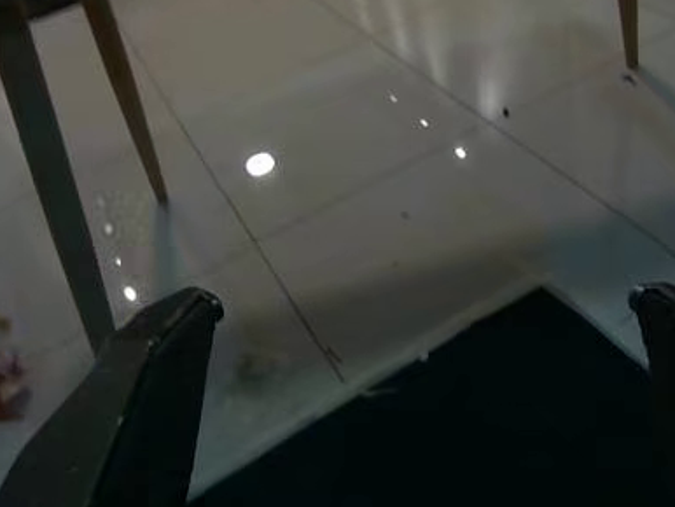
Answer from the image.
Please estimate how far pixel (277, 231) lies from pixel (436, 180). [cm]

30.6 cm

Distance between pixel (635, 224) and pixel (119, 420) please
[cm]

117.5 cm

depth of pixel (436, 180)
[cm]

131.5 cm

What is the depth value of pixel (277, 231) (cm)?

131.3 cm

